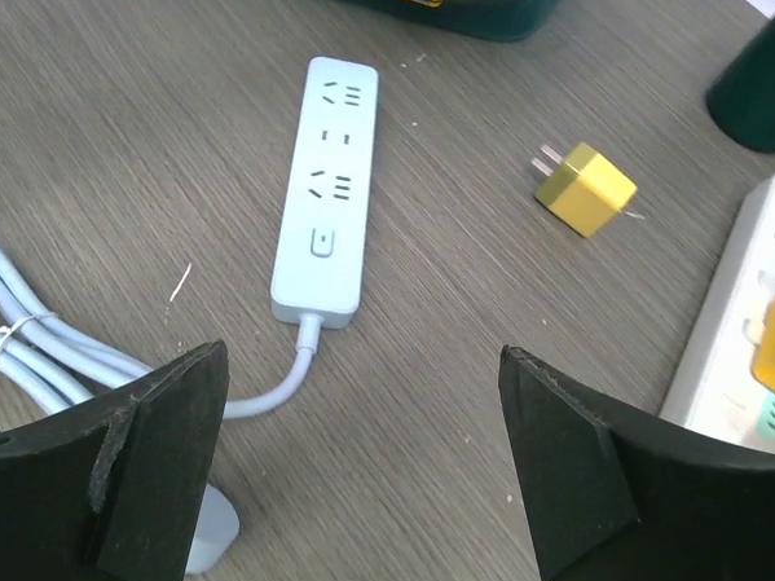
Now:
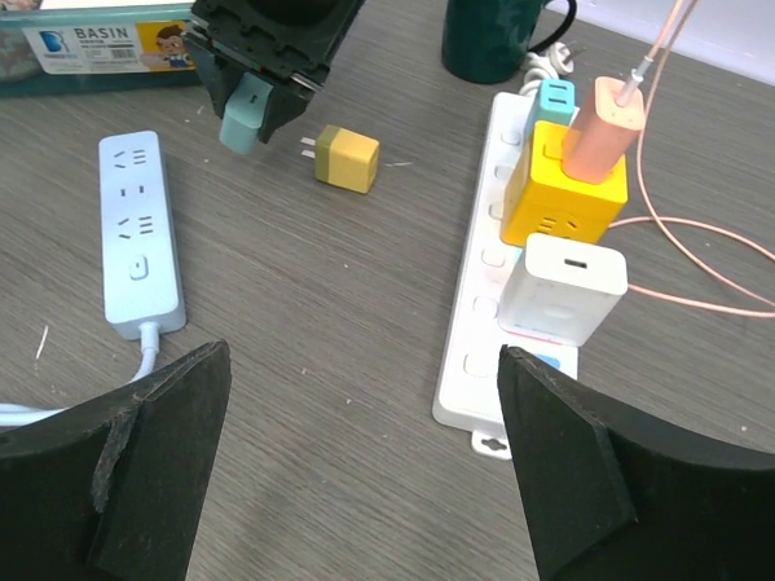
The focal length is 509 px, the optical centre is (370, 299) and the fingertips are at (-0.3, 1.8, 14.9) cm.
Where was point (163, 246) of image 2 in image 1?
[357, 223]
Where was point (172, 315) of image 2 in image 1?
[346, 316]
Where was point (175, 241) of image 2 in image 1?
[368, 219]
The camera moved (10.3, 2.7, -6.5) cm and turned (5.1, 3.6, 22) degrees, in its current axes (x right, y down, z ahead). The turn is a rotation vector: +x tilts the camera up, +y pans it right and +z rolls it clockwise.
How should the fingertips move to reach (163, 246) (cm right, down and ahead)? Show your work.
In image 1: (357, 223)
Lens distortion: small
Without the rotation = (357, 223) rotated by (-5.1, -3.6, -22) degrees = (307, 284)
Shift in x = 307 - 163 = 144 px
Pixels from centre = 307 - 370 = -63 px
Depth = (focal length × move right - pixels from centre × move ahead) / shift = (509 × 10.3 - (-63) × (-6.5)) / 144 = (5242.7 - 409.5) / 144 = 4833.2 / 144 = 33.6 cm
Right of the camera = (x - centre x) × depth / focal length = (163 - 370) × 33.6 / 509 = -13.7 cm
Down from the camera = (y - centre y) × depth / focal length = (246 - 299) × 33.6 / 509 = -3.5 cm
From the fingertips = (right, down, depth) - fingertips = (-13.7, -3.5, 33.6) - (-0.3, 1.8, 14.9) = (-13.4, -5.3, 18.7) cm
Between the fingers? no
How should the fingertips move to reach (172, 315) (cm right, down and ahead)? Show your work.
In image 1: (346, 316)
Lens distortion: small
Without the rotation = (346, 316) rotated by (-5.1, -3.6, -22) degrees = (331, 375)
Shift in x = 331 - 172 = 159 px
Pixels from centre = 331 - 370 = -39 px
Depth = (focal length × move right - pixels from centre × move ahead) / shift = (509 × 10.3 - (-39) × (-6.5)) / 159 = (5242.7 - 253.5) / 159 = 4989.2 / 159 = 31.4 cm
Right of the camera = (x - centre x) × depth / focal length = (172 - 370) × 31.4 / 509 = -12.2 cm
Down from the camera = (y - centre y) × depth / focal length = (315 - 299) × 31.4 / 509 = 1.0 cm
From the fingertips = (right, down, depth) - fingertips = (-12.2, 1.0, 31.4) - (-0.3, 1.8, 14.9) = (-11.9, -0.8, 16.5) cm
Between the fingers? no
